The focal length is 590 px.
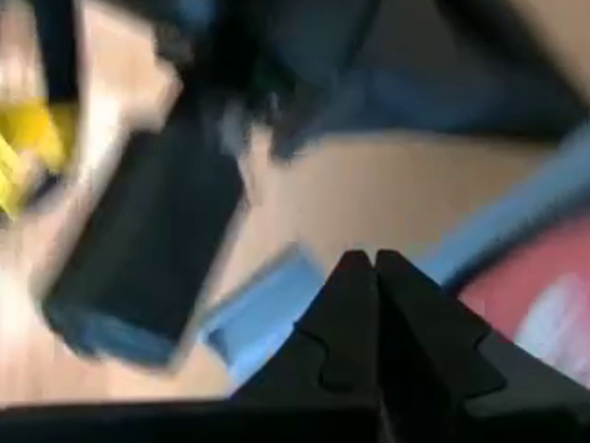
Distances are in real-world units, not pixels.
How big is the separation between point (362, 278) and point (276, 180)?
106mm

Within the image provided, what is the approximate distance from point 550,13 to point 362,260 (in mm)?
100

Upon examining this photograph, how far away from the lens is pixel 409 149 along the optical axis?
170 millimetres

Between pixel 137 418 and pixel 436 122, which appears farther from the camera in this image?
pixel 436 122

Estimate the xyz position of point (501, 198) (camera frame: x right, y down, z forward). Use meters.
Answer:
(0.054, -0.006, 0.151)

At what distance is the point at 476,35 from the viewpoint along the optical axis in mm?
122

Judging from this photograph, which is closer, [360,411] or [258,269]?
[360,411]

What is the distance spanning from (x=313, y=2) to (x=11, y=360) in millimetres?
236

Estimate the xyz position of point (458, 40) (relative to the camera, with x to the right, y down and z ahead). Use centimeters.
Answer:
(3.4, -3.8, 12.0)

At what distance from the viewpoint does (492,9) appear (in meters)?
0.12

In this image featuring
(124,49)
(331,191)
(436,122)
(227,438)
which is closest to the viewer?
(227,438)

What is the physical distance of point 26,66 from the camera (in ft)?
1.08

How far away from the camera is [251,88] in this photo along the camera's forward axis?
12.3 cm

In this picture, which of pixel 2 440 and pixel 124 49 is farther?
pixel 124 49

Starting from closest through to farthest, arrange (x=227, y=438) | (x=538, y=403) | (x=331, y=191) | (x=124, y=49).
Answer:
(x=227, y=438), (x=538, y=403), (x=331, y=191), (x=124, y=49)

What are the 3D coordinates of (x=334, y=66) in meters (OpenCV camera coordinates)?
(0.008, -0.030, 0.113)

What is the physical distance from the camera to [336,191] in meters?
0.18

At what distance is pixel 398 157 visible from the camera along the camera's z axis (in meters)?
0.17

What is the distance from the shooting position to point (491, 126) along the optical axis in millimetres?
139

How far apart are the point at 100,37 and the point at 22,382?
0.17 meters

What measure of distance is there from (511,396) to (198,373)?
155 millimetres

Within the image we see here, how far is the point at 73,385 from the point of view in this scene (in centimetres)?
24.3

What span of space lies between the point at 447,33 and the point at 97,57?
0.712ft
